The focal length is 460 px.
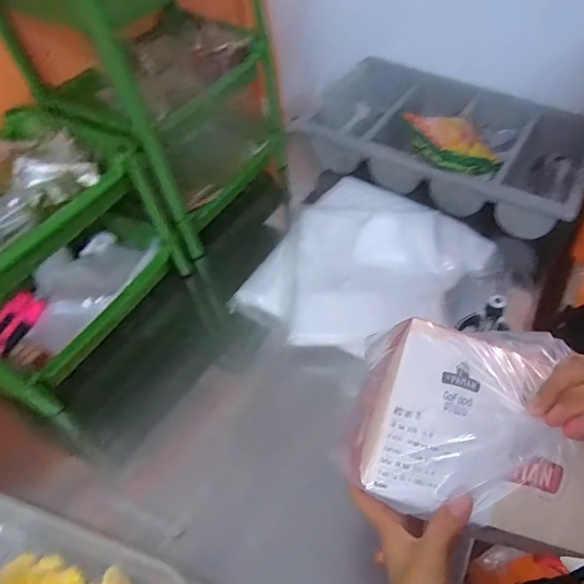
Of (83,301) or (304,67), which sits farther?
(304,67)

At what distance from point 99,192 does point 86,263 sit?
19.9cm

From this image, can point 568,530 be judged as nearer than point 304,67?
Yes

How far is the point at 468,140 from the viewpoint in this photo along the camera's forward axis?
736 millimetres

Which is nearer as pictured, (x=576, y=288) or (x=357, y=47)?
(x=576, y=288)

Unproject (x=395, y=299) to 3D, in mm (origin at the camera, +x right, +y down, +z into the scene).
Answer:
(147, 13, 625)

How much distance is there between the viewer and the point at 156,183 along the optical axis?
67.7 centimetres

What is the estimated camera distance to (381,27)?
113.2cm

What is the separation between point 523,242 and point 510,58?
534mm

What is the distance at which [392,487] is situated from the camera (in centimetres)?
25.1

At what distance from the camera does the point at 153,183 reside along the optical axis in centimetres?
67.3

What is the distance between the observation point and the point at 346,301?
2.060ft

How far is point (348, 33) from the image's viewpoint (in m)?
1.174

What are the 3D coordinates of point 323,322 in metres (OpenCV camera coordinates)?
(0.047, 0.045, 0.623)

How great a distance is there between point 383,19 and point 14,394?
1.048 m

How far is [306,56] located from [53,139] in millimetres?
810

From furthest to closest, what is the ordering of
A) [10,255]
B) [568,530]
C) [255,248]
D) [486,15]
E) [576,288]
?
1. [486,15]
2. [255,248]
3. [576,288]
4. [10,255]
5. [568,530]

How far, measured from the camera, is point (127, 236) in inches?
30.85

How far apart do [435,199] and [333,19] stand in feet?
1.989

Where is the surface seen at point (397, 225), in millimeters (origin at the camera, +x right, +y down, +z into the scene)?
(160, -95, 685)

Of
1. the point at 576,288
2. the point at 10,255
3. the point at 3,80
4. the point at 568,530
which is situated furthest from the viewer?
the point at 3,80

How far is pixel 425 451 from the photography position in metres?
0.255

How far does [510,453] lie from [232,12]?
3.322 feet
